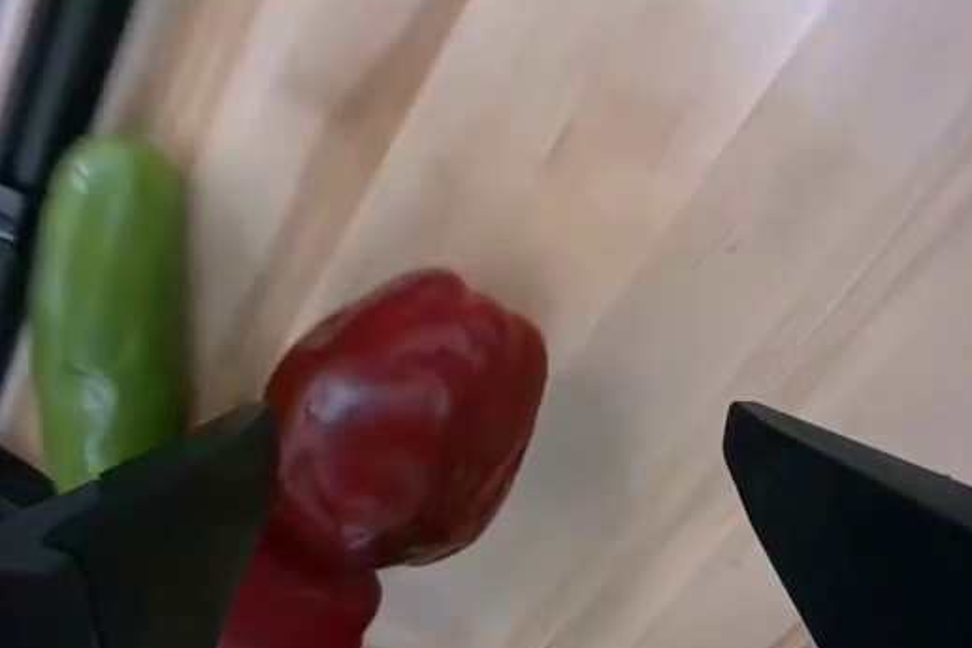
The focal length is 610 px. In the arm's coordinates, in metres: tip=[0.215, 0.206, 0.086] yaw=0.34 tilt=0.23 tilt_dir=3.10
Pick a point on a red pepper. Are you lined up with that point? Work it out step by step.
Red pepper: at (405, 387)
Going straight down, the gripper lands at: (537, 347)
Gap right in the picture ≈ -0.028 m
Gap up in the picture ≈ -0.003 m
Picture right, in the arm's axes = (cos(yaw), sin(yaw)) = (cos(0.34), sin(0.34)) = (0.943, 0.333)
Picture up, in the arm's axes = (-sin(yaw), cos(yaw)) = (-0.333, 0.943)
Move = gap right × picture right + gap up × picture up = -0.028 × (0.943, 0.333) + (-0.003) × (-0.333, 0.943) = (-0.025, -0.012) m
New position = tip + move = (0.215, 0.206) + (-0.025, -0.012) = (0.190, 0.194) m
Distance to move = √((-0.025)² + (-0.012)²) = 0.028 m
Lined up (within 0.02 m)? 0.028 ≥ 0.02, so no
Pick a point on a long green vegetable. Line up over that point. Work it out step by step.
Long green vegetable: at (108, 275)
Going straight down, the gripper lands at: (537, 347)
Gap right in the picture ≈ -0.132 m
Gap up in the picture ≈ 0.014 m
Picture right, in the arm's axes = (cos(yaw), sin(yaw)) = (cos(0.34), sin(0.34)) = (0.943, 0.333)
Picture up, in the arm's axes = (-sin(yaw), cos(yaw)) = (-0.333, 0.943)
Move = gap right × picture right + gap up × picture up = -0.132 × (0.943, 0.333) + 0.014 × (-0.333, 0.943) = (-0.129, -0.031) m
New position = tip + move = (0.215, 0.206) + (-0.129, -0.031) = (0.086, 0.175) m
Distance to move = √((-0.129)² + (-0.031)²) = 0.133 m
Lined up before moving (within 0.02 m)? 0.133 ≥ 0.02, so no
